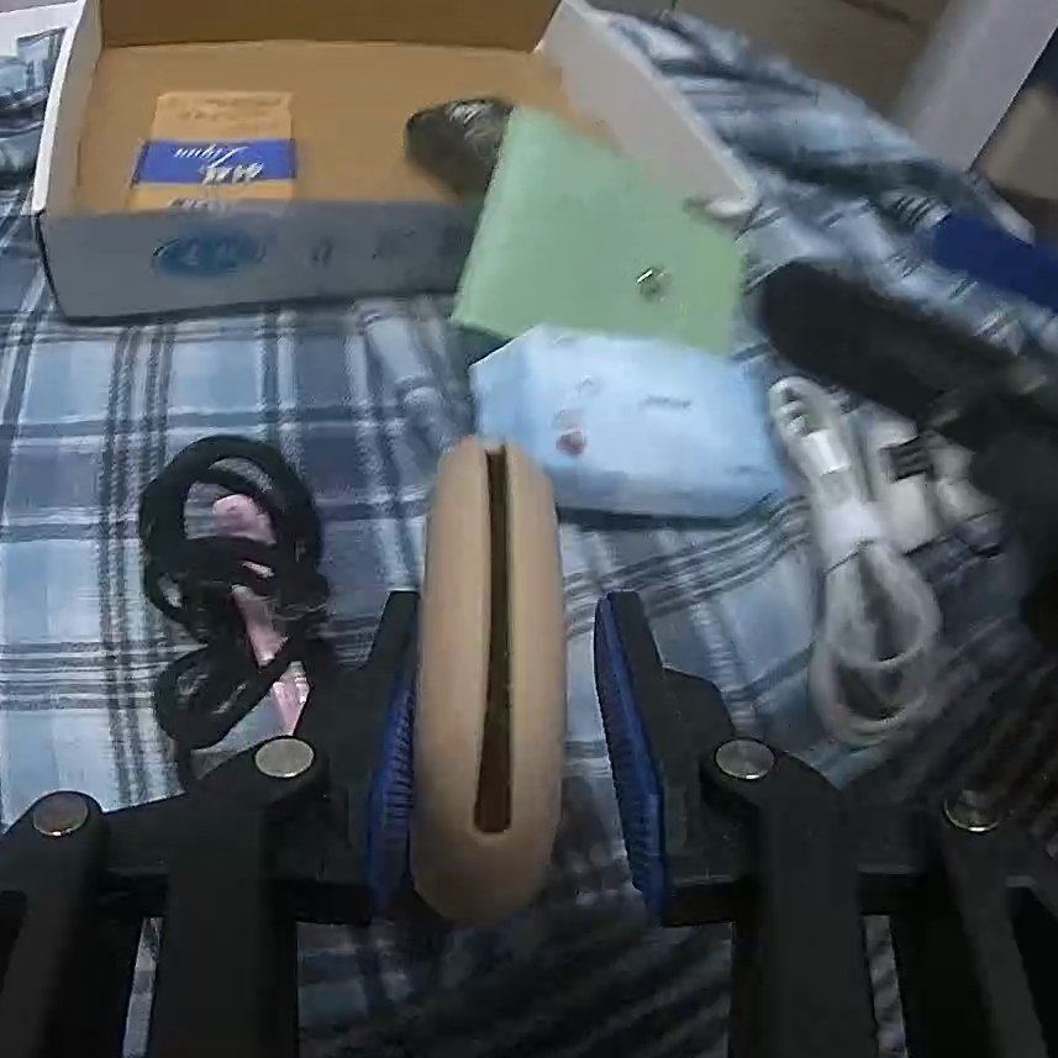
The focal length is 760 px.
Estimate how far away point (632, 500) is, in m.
0.19
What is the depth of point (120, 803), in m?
0.12
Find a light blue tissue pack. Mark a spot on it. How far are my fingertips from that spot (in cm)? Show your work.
Where the fingertips would meet: pixel (511, 616), depth ≈ 13.1 cm
Light blue tissue pack: pixel (633, 424), depth ≈ 18.7 cm
Forward = object depth − fingertip depth = 18.7 − 13.1 = 5.6 cm
Right of the fingertips ≈ 3.0 cm
Down from the fingertips ≈ -3.3 cm
Distance = √(forward² + right² + down²) = √(5.6² + 3.0² + (-3.3)²) = 7.2 cm
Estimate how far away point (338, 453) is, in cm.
19.3
